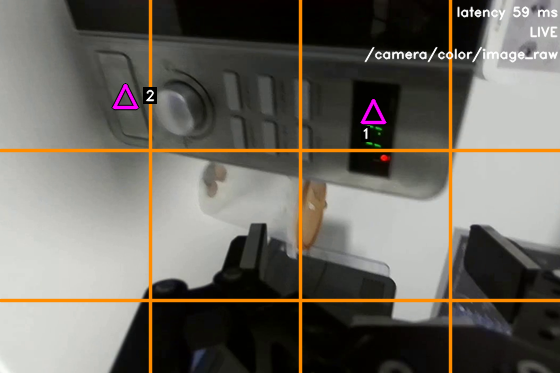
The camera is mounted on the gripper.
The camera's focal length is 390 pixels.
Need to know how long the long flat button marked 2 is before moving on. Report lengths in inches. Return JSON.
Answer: {"estimate_in": 2.2}
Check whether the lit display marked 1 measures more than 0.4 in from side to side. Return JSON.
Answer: {"estimate": true}
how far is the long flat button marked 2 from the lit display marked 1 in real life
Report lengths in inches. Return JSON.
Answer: {"estimate_in": 6.3}
